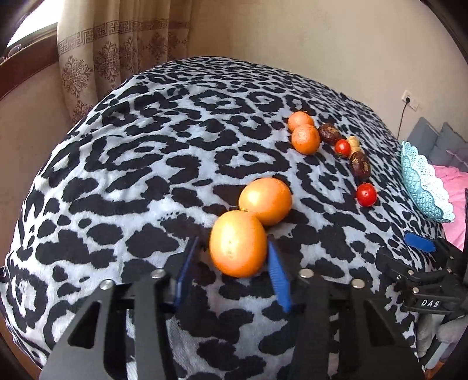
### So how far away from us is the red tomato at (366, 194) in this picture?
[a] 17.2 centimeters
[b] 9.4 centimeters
a

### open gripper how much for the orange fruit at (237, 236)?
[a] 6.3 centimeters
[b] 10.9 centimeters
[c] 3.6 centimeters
c

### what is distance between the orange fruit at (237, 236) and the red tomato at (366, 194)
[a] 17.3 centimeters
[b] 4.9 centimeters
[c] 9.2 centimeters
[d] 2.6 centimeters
a

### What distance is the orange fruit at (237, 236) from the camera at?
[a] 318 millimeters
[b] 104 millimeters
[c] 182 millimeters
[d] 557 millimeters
b

